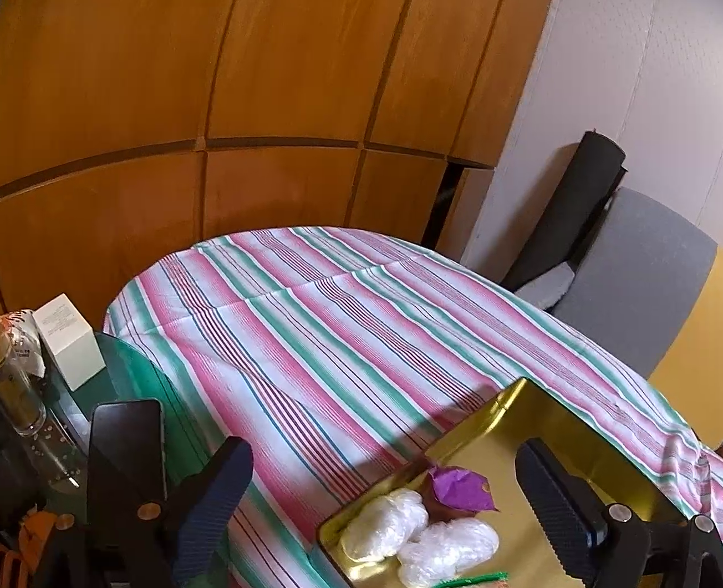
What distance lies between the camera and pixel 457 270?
1.971ft

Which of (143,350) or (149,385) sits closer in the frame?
(149,385)

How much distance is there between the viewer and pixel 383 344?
396mm

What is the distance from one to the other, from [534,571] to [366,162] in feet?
2.660

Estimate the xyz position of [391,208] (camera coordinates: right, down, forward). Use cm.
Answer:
(8.1, -24.1, 94.0)

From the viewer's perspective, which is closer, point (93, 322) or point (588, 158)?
point (93, 322)

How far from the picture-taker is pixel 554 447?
296mm

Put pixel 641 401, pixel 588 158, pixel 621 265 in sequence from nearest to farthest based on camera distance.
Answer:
pixel 641 401, pixel 621 265, pixel 588 158

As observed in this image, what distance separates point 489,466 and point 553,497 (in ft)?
0.781

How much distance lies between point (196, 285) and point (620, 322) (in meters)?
1.039

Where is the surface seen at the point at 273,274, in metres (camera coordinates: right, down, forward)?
(-0.126, -0.030, 0.478)

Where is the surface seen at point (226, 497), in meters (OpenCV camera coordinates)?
(-0.040, 0.057, 0.080)

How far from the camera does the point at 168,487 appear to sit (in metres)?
0.197

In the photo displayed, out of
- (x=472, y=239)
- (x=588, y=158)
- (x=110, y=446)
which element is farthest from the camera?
(x=472, y=239)

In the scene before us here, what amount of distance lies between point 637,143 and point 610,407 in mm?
1051

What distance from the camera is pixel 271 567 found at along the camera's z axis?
0.165 m

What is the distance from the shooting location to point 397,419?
30.3cm

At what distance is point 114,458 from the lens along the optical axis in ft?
0.628

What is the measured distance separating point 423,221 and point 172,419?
38.65 inches

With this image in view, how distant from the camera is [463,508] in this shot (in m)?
0.207

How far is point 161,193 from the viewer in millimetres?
468

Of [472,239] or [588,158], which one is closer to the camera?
[588,158]

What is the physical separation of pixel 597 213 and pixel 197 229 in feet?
3.665
